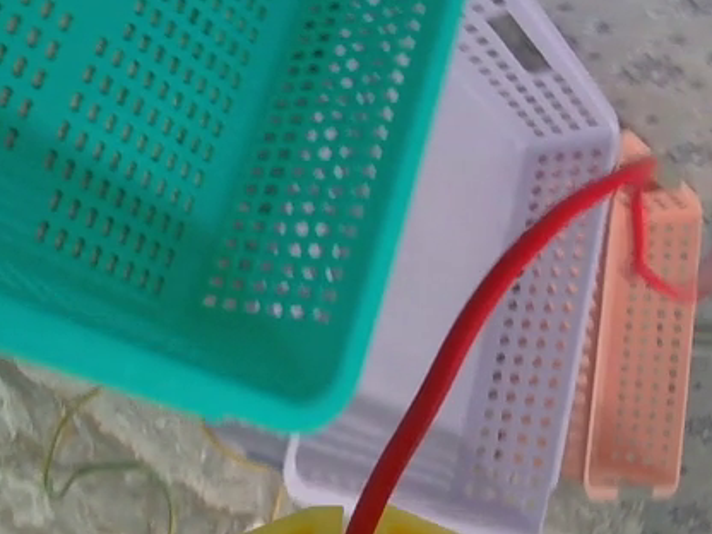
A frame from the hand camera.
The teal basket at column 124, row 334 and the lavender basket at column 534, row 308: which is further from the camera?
lavender basket

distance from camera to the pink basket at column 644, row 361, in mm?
688

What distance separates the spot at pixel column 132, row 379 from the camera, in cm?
21.5

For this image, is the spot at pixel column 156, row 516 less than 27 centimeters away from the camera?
nope

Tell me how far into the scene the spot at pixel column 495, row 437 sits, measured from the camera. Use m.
0.502

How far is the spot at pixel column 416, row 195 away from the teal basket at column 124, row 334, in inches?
11.6

